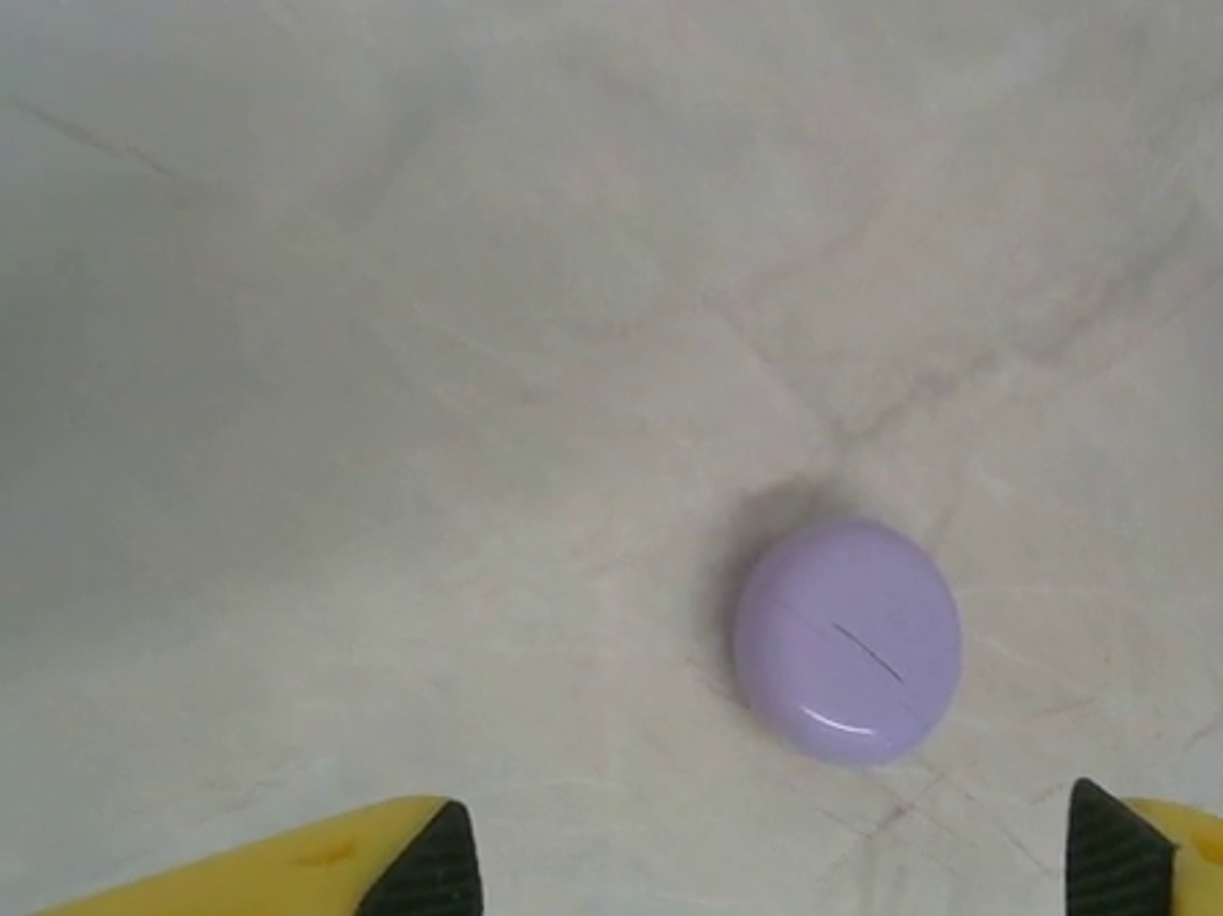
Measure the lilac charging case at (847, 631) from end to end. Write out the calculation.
Actual span ≈ 4.8 cm
Edges: (847, 520), (847, 762)
Span in pixels = 762 - 520 = 242 px
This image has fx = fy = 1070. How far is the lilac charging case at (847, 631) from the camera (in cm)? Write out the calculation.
Depth = focal length · actual span / span in pixels = 1070 · 4.8 / 242 = 21.2 cm
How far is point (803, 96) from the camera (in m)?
0.257
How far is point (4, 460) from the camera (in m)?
0.166
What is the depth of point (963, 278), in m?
0.268
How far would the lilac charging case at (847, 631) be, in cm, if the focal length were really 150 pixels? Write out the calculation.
Depth = focal length · actual span / span in pixels = 150 · 4.8 / 242 = 3.0 cm
